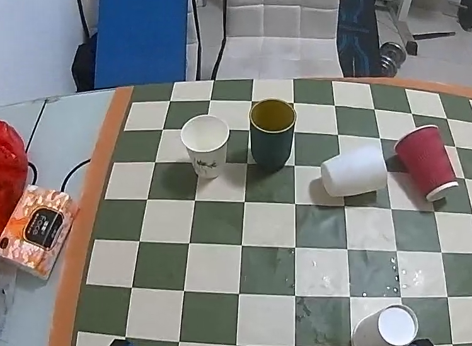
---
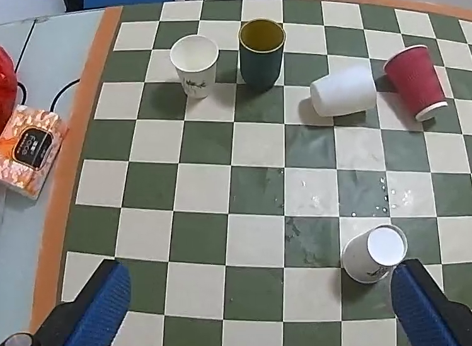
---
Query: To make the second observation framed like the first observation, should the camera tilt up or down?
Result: up
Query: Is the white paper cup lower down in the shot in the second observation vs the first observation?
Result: no
